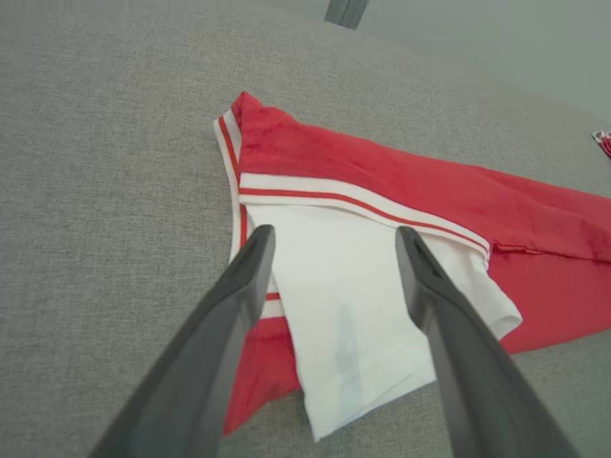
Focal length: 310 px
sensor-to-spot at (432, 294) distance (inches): 3.0
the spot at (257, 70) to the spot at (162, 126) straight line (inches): 3.9
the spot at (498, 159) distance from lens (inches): 11.4
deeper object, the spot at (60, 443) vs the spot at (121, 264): spot at (121, 264)
